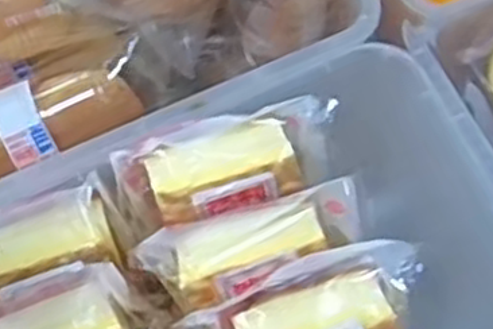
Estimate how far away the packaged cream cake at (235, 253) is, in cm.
43.2
